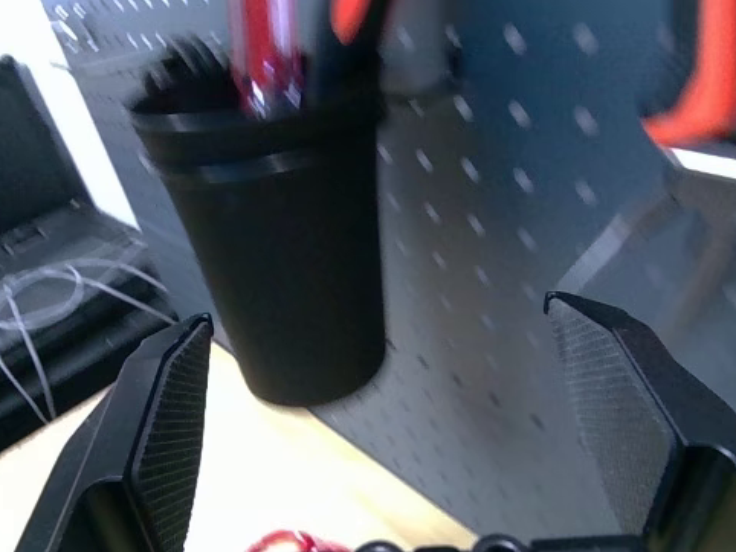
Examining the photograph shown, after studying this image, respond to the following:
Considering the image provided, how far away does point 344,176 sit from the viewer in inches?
7.17

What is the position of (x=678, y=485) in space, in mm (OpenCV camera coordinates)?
(43, 29, 83)

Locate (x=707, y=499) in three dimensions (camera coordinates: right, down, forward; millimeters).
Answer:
(46, 30, 82)

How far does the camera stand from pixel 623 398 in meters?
0.096

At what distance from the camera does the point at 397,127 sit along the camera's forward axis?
0.248 m

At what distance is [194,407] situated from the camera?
0.372 ft

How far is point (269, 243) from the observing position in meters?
0.182

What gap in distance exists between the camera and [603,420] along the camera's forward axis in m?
0.104

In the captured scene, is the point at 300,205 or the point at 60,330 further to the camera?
the point at 60,330

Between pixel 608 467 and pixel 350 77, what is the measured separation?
136mm

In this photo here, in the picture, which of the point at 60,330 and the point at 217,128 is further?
the point at 60,330

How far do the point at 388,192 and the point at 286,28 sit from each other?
10.1 cm

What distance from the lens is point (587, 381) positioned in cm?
11.2

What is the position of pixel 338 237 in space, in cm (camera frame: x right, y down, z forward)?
(-0.9, -1.2, 19.0)

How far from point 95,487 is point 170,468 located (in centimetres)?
1.8

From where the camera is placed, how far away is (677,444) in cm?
8.1

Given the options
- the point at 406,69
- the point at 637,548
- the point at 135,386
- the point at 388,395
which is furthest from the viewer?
the point at 388,395

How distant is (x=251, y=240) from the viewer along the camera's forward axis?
18.2 cm

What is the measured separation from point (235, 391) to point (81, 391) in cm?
37.7

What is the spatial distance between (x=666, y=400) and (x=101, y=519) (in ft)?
0.265

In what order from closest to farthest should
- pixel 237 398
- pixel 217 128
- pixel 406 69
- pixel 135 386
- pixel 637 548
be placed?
pixel 637 548, pixel 135 386, pixel 217 128, pixel 406 69, pixel 237 398

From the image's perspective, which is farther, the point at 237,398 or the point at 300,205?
the point at 237,398

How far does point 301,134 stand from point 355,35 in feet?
0.125
